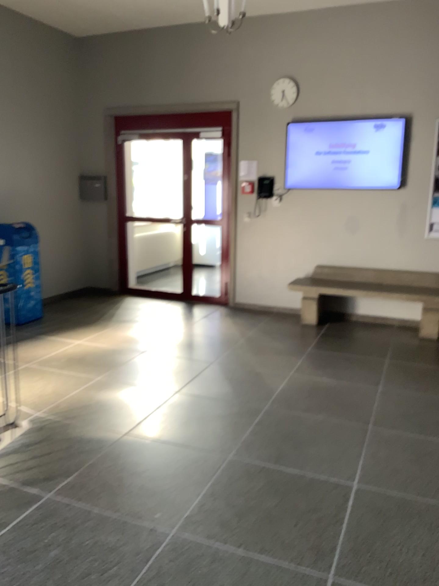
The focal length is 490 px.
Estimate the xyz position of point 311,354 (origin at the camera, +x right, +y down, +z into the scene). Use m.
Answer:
(0.83, 0.58, 4.51)

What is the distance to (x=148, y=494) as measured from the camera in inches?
95.9

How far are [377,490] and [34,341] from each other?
11.1 feet

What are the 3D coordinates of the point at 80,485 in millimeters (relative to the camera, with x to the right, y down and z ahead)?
(-712, 983, 2502)

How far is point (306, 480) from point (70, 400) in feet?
5.78

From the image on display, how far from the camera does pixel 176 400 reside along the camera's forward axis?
350cm

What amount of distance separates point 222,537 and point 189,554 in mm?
163

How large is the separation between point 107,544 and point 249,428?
1.24 metres

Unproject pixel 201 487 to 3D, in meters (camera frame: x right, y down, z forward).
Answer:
(-0.10, 0.99, 2.49)

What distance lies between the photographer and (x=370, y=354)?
4.55m

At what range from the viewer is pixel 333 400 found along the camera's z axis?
3.55m

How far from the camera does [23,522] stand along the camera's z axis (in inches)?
87.7

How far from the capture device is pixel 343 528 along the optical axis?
220cm

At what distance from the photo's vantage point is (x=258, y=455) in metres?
2.79

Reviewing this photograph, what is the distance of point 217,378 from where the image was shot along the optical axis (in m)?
3.93

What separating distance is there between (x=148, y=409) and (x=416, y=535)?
1.81 meters

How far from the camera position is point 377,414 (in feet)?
10.9
